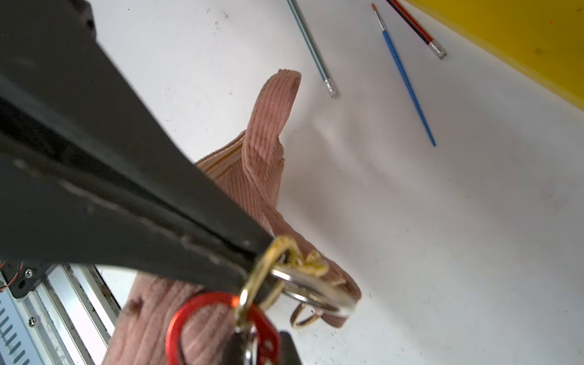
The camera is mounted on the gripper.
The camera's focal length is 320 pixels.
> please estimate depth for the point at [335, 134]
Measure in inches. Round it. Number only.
13
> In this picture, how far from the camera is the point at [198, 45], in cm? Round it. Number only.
38
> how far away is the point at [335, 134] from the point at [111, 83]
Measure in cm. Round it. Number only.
30
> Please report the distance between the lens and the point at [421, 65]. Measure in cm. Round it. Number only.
34
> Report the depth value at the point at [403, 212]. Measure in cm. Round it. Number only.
32
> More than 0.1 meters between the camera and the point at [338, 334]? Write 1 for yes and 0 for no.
1
